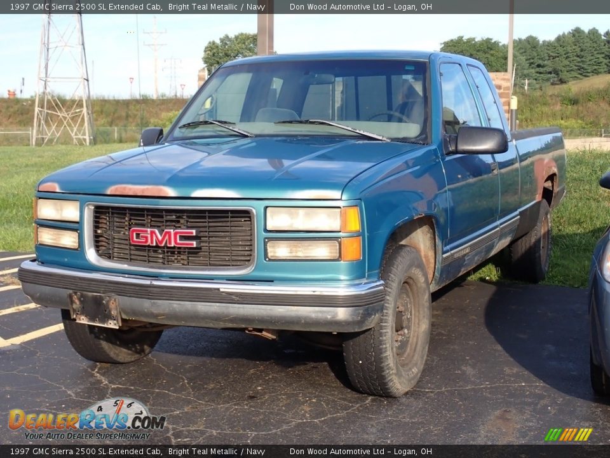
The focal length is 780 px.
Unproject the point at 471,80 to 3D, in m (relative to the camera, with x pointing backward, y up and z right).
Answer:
(-5.91, 1.13, 1.27)

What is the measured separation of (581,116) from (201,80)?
43.2 m

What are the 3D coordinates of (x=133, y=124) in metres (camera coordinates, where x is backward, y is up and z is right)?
(-62.00, 8.30, -13.68)

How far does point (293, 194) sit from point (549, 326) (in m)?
2.92

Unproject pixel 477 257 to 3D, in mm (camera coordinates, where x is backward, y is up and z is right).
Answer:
(-5336, -199, 1186)

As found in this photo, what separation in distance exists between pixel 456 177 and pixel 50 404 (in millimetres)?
2708

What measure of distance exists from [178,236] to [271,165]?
59cm

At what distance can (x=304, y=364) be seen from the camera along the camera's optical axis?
4.82 meters

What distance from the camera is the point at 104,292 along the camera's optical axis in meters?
3.90

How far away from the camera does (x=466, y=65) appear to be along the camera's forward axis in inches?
232

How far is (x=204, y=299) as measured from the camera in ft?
12.1

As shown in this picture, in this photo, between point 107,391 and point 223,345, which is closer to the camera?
point 107,391

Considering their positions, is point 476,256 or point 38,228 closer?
point 38,228

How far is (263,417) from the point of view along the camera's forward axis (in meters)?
3.95

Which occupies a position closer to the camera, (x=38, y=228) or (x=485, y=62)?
(x=38, y=228)

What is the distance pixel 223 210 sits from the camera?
3.73m

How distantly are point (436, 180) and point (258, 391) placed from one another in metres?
1.57

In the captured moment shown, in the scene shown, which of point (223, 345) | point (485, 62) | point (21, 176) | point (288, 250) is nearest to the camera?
point (288, 250)

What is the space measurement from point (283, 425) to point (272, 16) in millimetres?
7152

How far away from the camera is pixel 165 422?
3.91 metres

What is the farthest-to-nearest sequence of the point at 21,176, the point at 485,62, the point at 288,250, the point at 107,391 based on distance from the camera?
the point at 485,62
the point at 21,176
the point at 107,391
the point at 288,250

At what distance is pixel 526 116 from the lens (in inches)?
1965

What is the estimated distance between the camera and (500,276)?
298 inches
